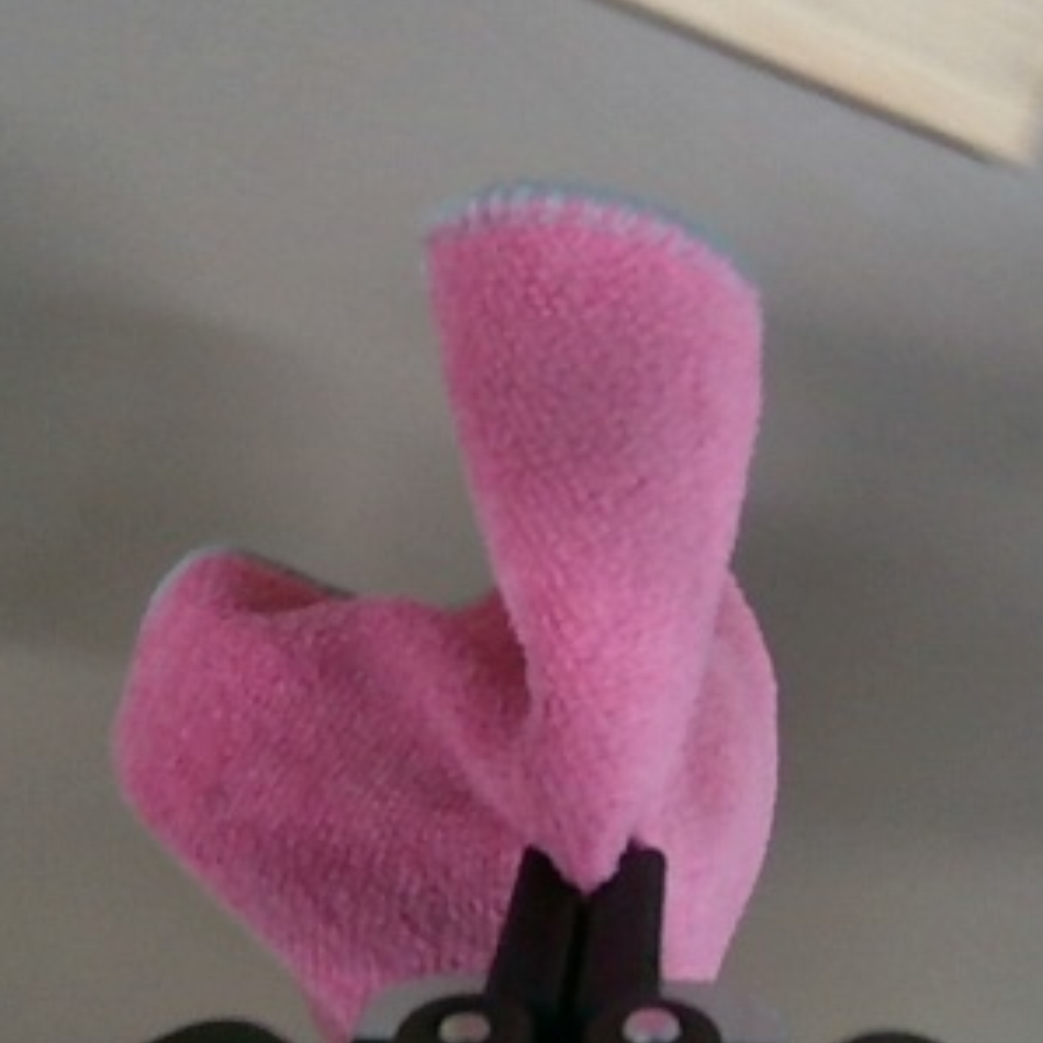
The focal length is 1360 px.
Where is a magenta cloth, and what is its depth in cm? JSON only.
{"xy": [351, 764], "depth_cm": 16.1}
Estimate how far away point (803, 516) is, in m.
0.505
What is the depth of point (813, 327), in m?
0.482
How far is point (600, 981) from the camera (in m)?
0.130
